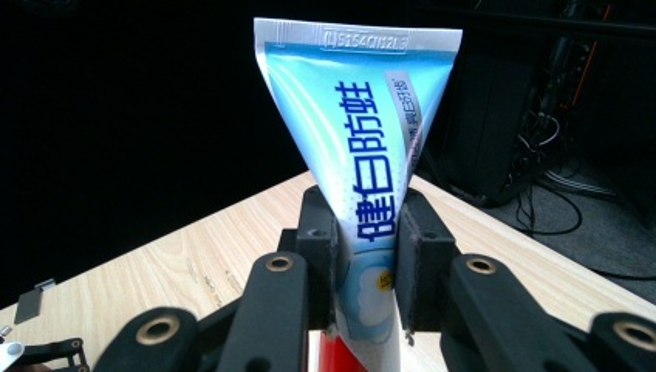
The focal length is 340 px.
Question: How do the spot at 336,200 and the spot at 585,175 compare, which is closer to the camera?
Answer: In the depth comparison of the spot at 336,200 and the spot at 585,175, the closer one is the spot at 336,200.

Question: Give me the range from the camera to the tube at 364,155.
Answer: In camera coordinates, the tube at 364,155 has a depth of 85 millimetres.

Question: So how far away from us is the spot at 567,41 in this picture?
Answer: Looking through the camera, the spot at 567,41 is about 1346 millimetres away.

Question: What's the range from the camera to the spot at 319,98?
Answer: The distance from the camera to the spot at 319,98 is 87 millimetres.

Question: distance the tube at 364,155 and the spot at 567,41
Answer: The distance from the tube at 364,155 to the spot at 567,41 is 1685 millimetres.

